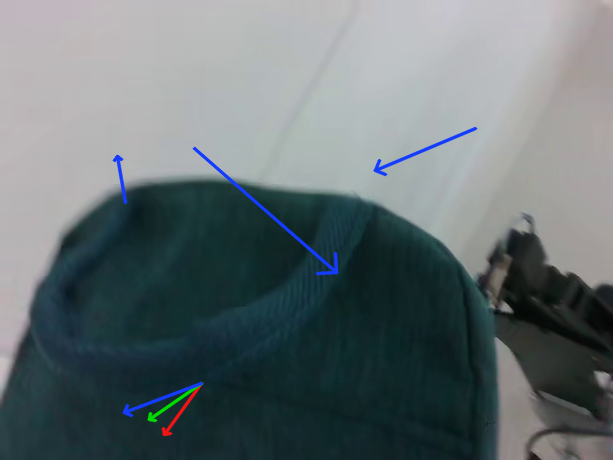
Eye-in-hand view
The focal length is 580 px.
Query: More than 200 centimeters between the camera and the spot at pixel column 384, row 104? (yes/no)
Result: no
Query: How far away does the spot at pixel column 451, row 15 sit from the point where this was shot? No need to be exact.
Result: 84 centimeters
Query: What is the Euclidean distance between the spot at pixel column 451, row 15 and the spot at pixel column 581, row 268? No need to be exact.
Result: 83 centimeters
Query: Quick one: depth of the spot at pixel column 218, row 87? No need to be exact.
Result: 54 centimeters
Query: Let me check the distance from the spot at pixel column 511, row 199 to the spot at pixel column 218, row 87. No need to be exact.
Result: 110 centimeters
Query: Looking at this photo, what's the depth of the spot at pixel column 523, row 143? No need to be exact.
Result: 146 centimeters
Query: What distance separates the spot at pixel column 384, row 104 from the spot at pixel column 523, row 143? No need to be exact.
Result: 79 centimeters
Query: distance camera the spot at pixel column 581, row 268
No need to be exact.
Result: 141 centimeters
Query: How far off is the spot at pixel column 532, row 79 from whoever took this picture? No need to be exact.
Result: 128 centimeters
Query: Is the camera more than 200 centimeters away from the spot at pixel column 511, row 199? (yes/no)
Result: no
